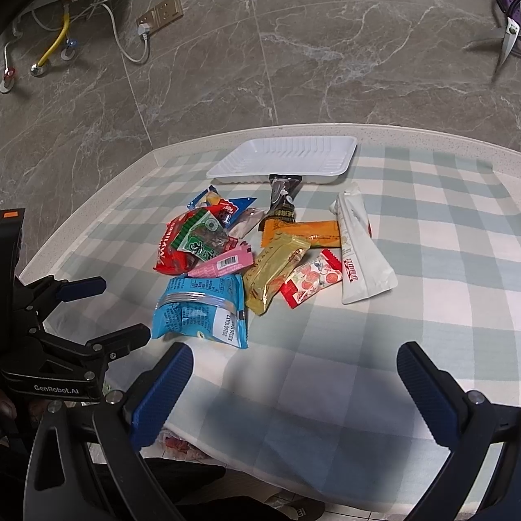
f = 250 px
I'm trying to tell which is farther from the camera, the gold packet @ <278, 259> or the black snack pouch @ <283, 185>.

black snack pouch

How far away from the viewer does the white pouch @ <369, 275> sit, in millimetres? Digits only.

231

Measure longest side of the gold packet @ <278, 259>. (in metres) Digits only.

0.087

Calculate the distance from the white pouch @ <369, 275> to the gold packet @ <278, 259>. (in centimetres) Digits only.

9.2

